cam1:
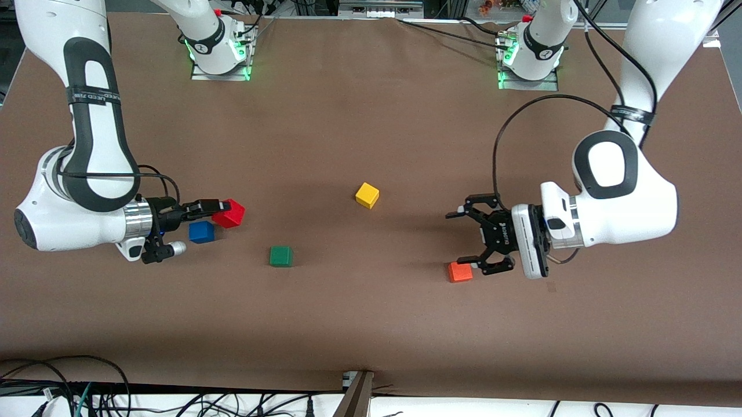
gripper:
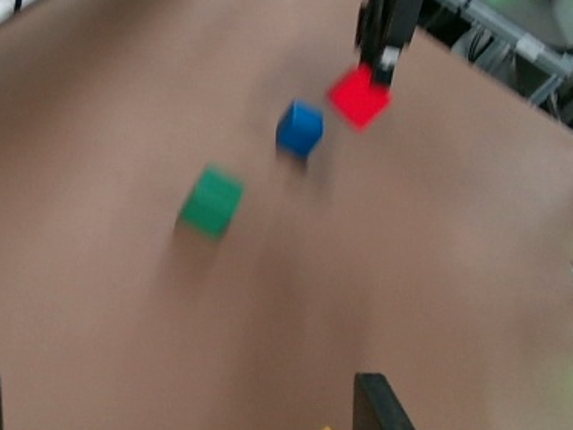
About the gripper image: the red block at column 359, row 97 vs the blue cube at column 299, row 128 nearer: The red block
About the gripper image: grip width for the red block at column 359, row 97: 2 inches
